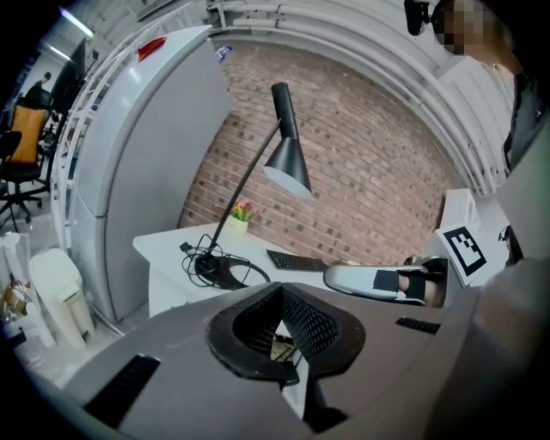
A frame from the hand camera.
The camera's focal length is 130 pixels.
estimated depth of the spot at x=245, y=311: 64 millimetres.
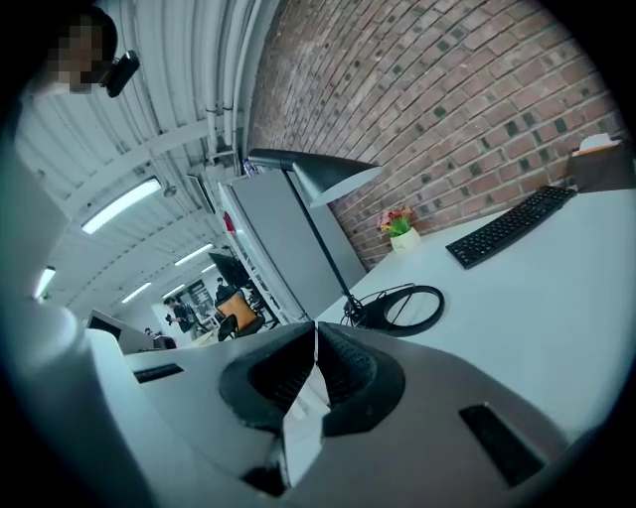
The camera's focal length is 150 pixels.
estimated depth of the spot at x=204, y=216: 2593 millimetres.
